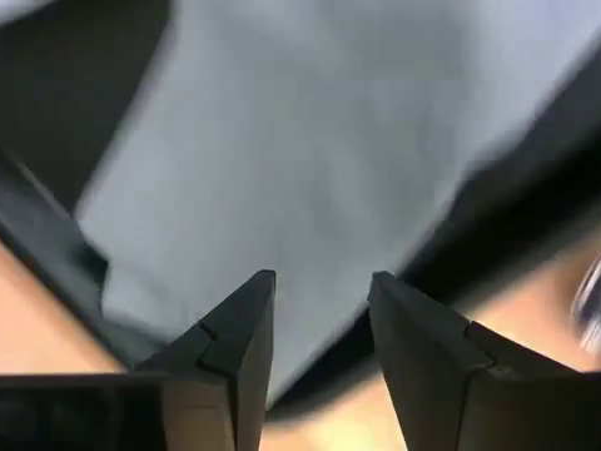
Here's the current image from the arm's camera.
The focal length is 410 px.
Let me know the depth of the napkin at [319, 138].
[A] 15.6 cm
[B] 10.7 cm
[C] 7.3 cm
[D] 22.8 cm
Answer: A
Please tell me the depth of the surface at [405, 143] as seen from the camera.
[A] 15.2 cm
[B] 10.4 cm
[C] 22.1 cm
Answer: A
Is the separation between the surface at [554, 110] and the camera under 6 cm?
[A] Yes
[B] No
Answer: B
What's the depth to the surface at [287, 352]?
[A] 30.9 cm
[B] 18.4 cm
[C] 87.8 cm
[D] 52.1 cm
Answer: B
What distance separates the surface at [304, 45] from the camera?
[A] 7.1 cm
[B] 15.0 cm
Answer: B
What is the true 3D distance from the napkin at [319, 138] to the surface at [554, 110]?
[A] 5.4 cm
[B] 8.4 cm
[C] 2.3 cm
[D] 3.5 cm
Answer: B
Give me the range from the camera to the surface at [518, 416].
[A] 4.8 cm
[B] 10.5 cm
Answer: A
